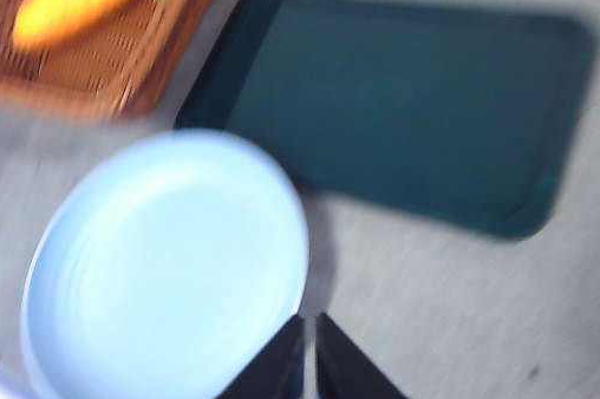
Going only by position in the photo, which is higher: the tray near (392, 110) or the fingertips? the tray near (392, 110)
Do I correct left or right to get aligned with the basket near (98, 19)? left
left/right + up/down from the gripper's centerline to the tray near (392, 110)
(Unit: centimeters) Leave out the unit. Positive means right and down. [5.6, -0.1]
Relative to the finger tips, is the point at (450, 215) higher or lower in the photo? higher
